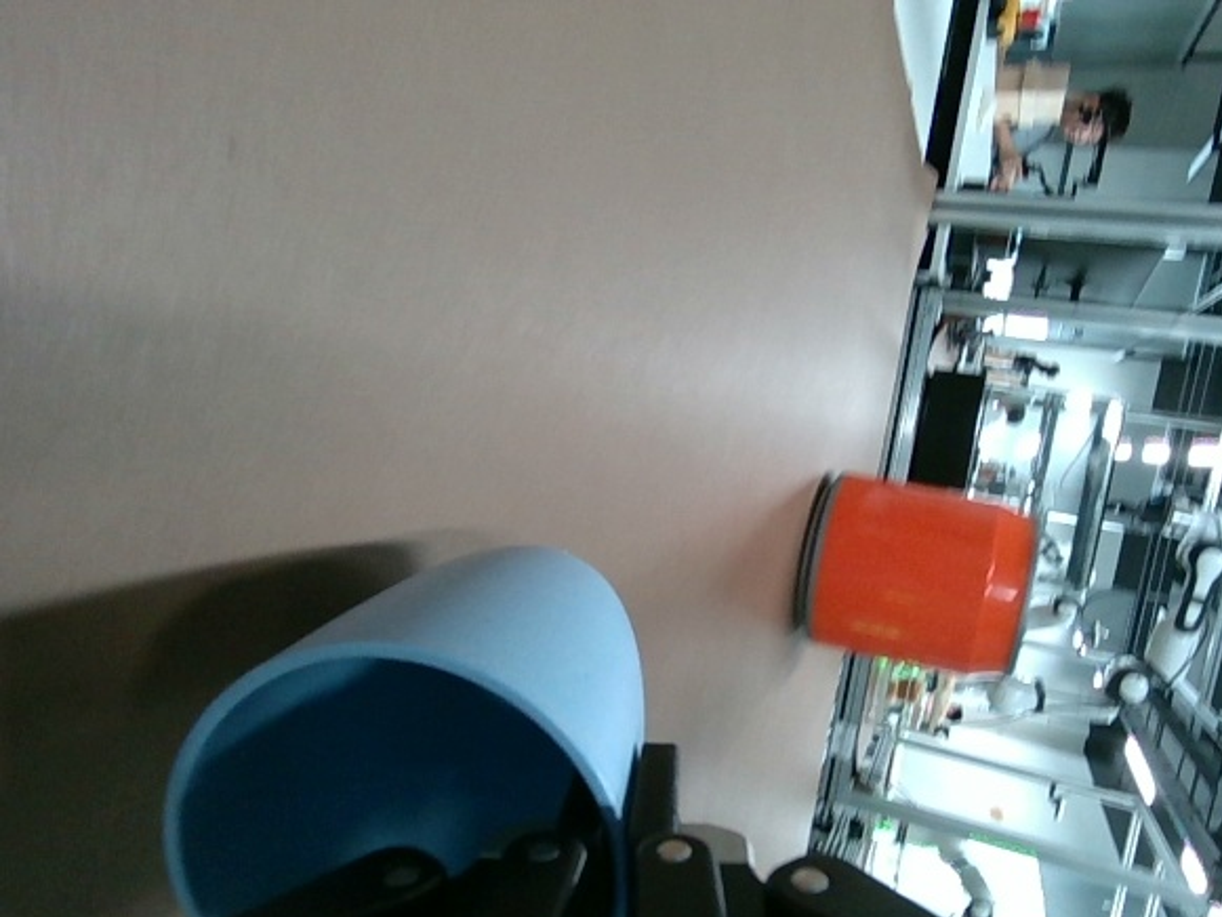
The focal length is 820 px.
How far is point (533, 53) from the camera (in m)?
0.233
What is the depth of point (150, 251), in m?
0.139
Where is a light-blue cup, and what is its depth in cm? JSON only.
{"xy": [432, 724], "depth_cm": 19.5}
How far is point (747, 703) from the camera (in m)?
0.681
